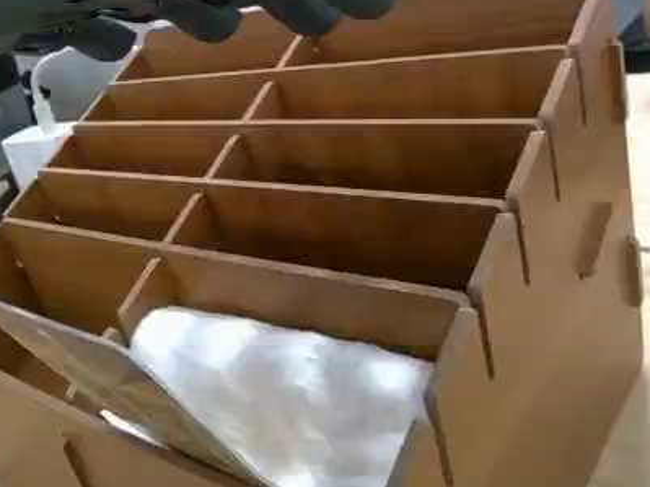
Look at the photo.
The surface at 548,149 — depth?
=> around 18.1 cm
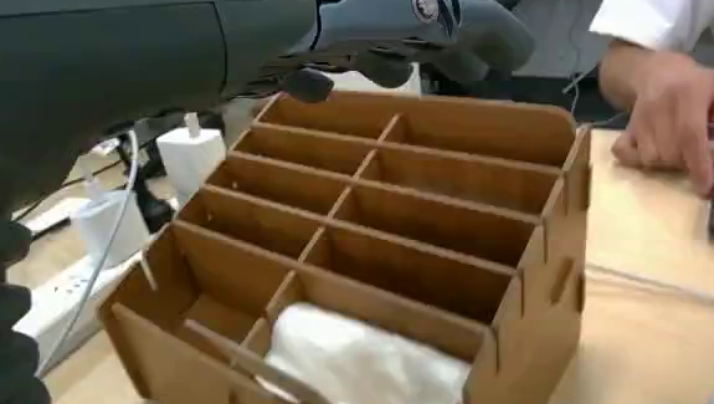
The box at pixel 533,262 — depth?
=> around 21.1 cm
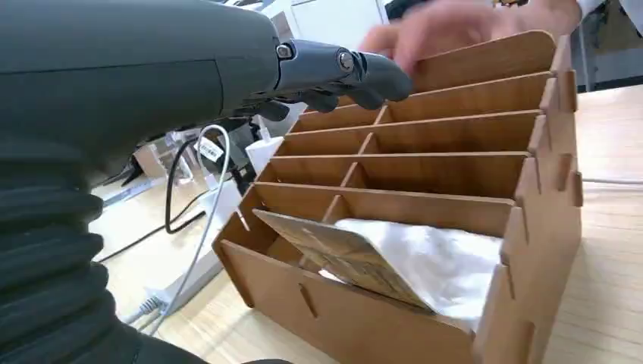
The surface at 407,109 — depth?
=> around 22.7 cm
